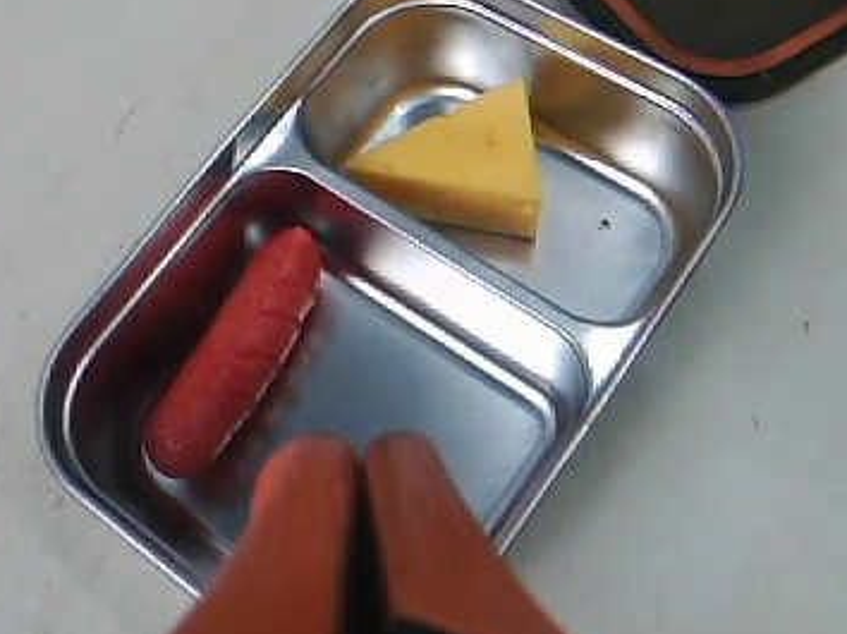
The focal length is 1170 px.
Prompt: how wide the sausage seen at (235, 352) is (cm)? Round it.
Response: 3 cm

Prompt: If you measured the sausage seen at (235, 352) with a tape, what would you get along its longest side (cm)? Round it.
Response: 10 cm

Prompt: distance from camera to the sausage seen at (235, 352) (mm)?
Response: 398 mm

